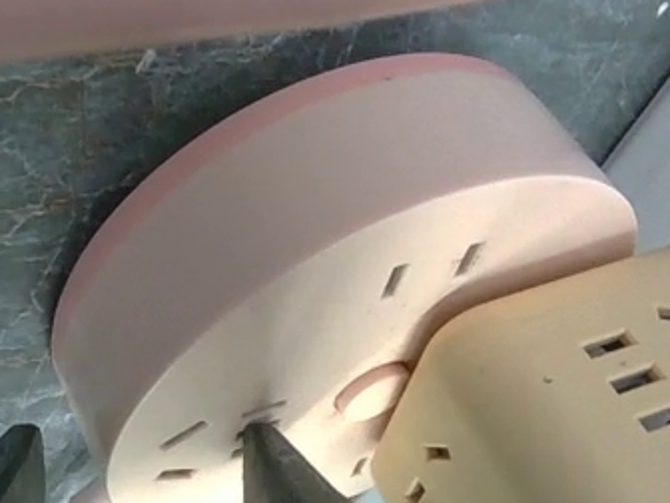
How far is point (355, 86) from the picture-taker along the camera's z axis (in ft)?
0.440

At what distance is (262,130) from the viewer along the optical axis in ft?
0.421

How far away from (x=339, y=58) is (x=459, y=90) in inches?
0.76

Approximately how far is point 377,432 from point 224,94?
3.03 inches

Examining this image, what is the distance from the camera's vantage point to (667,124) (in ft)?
0.715

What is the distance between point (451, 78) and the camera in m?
0.141

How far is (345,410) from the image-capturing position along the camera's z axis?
6.20 inches

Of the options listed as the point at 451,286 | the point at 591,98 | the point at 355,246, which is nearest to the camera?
the point at 355,246

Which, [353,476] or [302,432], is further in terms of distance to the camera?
[353,476]

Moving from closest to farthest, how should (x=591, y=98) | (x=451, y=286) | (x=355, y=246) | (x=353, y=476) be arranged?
(x=355, y=246), (x=451, y=286), (x=353, y=476), (x=591, y=98)

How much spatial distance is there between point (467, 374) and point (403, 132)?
42 mm

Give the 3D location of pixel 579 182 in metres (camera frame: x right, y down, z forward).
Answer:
(0.035, -0.010, 0.141)

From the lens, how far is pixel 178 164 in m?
0.128

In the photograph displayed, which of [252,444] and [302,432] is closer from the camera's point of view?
[252,444]

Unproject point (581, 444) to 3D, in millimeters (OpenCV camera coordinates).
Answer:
(35, 29, 135)

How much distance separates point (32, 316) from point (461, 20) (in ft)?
0.289

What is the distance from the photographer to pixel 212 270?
0.398 feet

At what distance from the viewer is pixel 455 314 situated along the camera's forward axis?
15.4 cm

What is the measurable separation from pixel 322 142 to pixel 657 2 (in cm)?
9.8

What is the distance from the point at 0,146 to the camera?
0.366 ft

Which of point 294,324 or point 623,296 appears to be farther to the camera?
point 623,296

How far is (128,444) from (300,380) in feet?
0.099

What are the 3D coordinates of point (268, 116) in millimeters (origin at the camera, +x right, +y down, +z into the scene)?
(-10, -20, 130)
